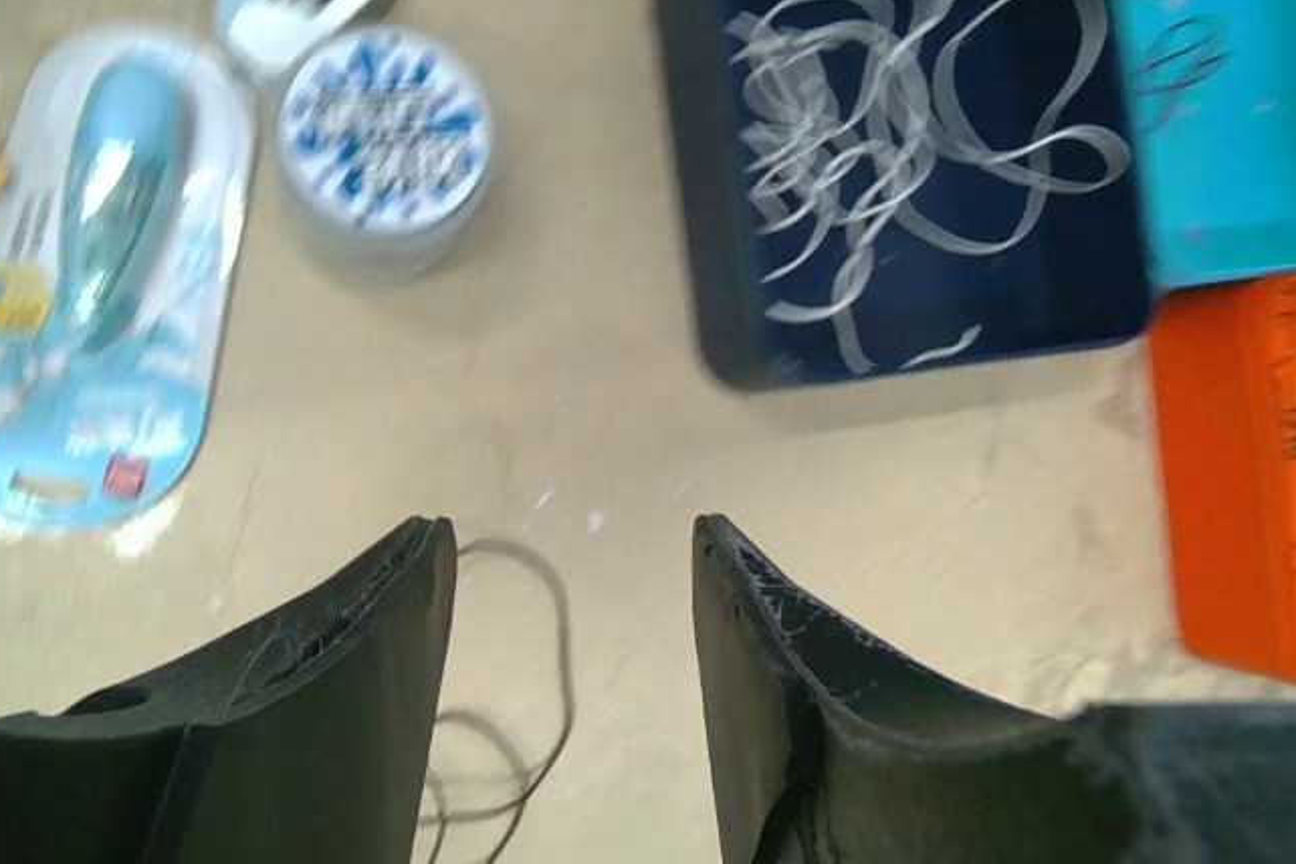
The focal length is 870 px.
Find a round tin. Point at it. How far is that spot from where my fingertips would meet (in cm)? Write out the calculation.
Where the fingertips would meet: at (570, 535), depth: about 14.8 cm
Round tin: at (380, 112), depth: about 25.0 cm
Forward = object depth - fingertip depth = 25.0 - 14.8 = 10.2 cm
Right of the fingertips: about -6.0 cm
Down from the fingertips: about -10.5 cm
Straight-line distance = sqrt(forward^2 + right^2 + down^2) = sqrt(10.2^2 + (-6.0)^2 + (-10.5)^2) = 15.8 cm
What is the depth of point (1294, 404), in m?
0.451
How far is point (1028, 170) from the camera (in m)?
0.404
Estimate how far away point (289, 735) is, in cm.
7.1
